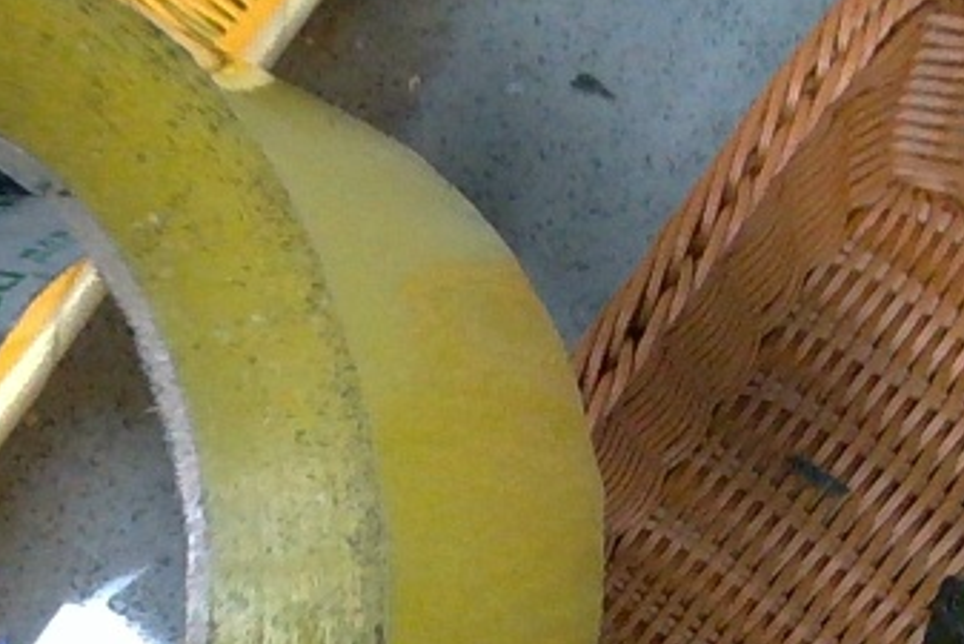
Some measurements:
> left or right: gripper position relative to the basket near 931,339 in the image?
Left
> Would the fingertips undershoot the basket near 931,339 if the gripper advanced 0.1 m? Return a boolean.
True
